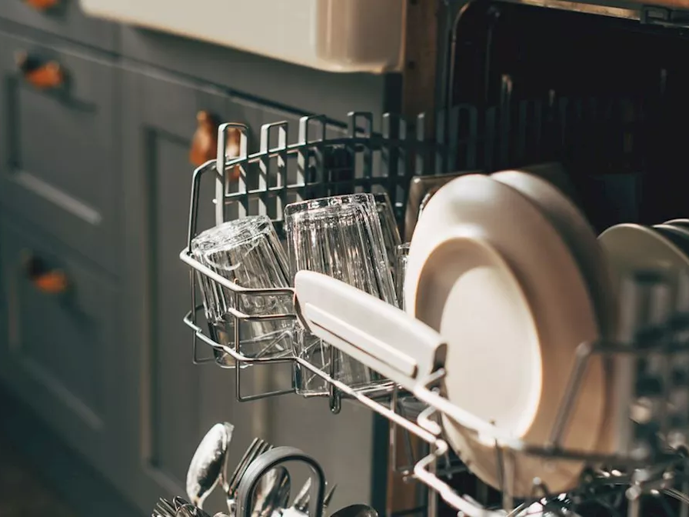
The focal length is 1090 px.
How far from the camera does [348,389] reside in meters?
0.66

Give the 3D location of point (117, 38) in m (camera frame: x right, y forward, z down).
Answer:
(-0.31, 1.49, -0.30)

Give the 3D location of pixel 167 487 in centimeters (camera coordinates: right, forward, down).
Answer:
(-25, 154, 32)

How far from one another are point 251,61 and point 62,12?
0.55 meters

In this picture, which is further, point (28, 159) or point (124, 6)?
point (28, 159)

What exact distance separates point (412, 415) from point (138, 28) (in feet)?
2.65

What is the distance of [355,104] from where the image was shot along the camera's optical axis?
104cm

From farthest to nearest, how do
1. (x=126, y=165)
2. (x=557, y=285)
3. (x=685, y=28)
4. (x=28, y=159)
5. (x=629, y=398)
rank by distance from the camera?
(x=28, y=159) → (x=126, y=165) → (x=685, y=28) → (x=557, y=285) → (x=629, y=398)

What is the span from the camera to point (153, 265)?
1505 millimetres

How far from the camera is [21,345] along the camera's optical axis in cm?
198

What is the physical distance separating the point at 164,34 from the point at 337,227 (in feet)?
2.30

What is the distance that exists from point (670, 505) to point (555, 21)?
0.43 meters

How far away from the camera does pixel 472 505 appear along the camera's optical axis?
563 millimetres

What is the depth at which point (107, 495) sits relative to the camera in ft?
5.80

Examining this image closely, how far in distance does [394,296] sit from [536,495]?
234 mm

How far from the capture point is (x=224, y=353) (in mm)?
820

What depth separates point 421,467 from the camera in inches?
23.8

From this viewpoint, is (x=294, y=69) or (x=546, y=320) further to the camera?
(x=294, y=69)

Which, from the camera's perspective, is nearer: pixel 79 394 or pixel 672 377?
pixel 672 377

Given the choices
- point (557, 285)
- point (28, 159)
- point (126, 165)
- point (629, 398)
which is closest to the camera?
point (629, 398)

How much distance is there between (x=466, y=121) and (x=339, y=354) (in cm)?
30

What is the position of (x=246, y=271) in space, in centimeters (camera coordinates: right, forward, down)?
(-7, 79, 1)

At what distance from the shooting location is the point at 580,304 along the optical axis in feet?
1.95
